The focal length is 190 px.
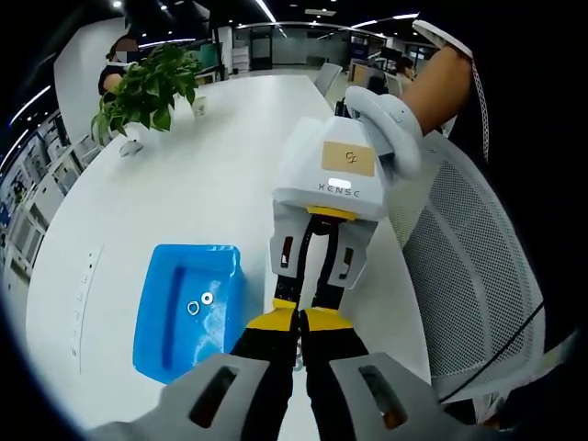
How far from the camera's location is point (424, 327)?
227mm

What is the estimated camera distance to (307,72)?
4454mm

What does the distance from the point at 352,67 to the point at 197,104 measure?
501.2cm

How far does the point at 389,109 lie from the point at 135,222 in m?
0.431

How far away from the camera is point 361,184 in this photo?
0.085 meters

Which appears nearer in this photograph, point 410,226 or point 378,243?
point 378,243

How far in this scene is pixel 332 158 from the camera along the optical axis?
0.087 metres

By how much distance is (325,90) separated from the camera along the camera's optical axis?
0.862 meters

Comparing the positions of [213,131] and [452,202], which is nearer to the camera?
[452,202]

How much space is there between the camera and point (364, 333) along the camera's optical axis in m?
0.196

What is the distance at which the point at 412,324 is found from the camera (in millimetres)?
198

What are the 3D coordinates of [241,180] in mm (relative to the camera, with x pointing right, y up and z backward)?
(-112, 80, -364)

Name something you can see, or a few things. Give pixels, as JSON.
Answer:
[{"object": "grey mesh chair", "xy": [469, 267]}]

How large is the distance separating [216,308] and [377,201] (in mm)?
219

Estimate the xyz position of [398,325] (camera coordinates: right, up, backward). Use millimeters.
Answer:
(129, -135, -199)

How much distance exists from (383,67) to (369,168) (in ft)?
18.748

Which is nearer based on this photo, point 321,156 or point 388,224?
point 321,156

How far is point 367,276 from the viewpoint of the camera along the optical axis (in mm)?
246
